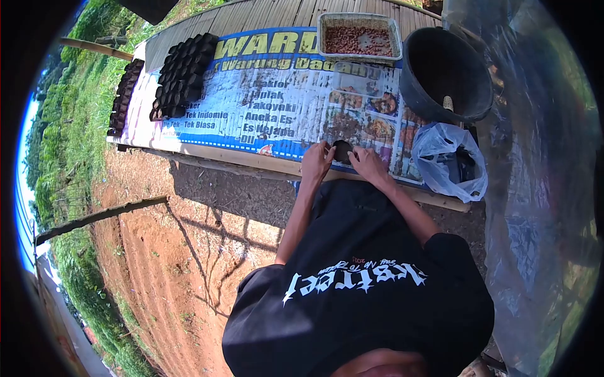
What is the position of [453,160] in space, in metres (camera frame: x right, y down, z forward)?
(0.441, -0.102, 0.489)

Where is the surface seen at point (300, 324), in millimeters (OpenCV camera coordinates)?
(-16, 164, 201)

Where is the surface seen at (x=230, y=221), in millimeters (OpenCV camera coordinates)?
(-710, 240, 1536)

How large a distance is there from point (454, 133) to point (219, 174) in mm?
1605

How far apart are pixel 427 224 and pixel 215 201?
159.9cm

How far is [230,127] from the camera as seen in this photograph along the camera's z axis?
0.673 meters

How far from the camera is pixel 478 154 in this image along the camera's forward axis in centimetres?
40.4

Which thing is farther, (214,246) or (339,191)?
(214,246)

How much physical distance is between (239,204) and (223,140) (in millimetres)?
904

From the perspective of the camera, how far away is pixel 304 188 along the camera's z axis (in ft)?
1.642

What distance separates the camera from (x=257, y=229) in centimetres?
151.3

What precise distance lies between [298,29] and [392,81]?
16.72 inches

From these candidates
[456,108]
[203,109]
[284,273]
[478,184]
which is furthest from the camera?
[203,109]

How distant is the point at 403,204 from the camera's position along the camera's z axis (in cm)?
43.1

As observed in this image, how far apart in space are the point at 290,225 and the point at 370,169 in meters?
0.250

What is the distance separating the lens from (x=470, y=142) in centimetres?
40.4

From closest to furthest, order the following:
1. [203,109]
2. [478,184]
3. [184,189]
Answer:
[478,184] < [203,109] < [184,189]

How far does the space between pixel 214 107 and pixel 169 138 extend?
0.310 metres

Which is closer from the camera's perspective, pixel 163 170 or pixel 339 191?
pixel 339 191

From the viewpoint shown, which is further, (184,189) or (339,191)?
(184,189)

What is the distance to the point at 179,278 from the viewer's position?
1.696m

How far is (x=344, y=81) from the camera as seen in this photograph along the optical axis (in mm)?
579

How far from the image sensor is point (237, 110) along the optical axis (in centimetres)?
65.8
